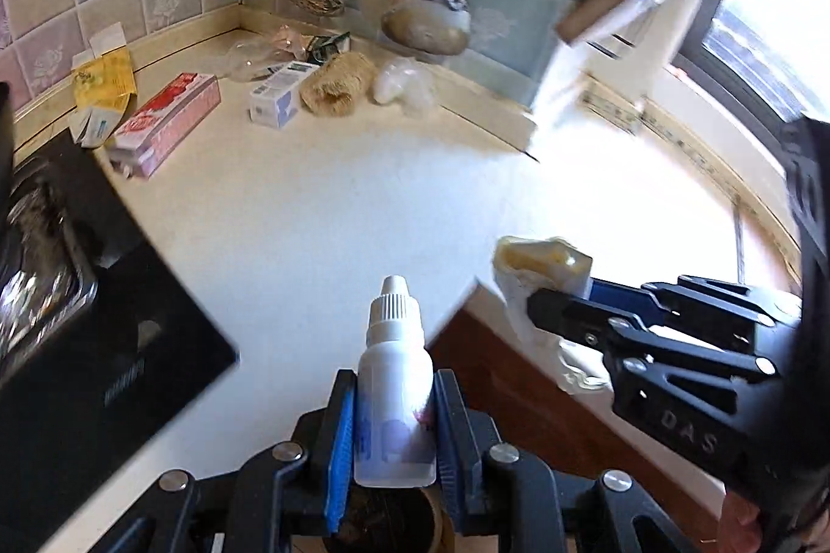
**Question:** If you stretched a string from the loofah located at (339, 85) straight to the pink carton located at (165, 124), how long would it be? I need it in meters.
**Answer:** 0.174 meters

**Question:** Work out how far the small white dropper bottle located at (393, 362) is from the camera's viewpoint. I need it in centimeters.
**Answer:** 11.2 centimeters

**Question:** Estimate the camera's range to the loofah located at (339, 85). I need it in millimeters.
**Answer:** 328 millimeters

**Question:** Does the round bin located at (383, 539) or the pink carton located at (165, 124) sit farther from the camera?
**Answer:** the round bin

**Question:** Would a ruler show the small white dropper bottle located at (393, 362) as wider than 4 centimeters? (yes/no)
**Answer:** no

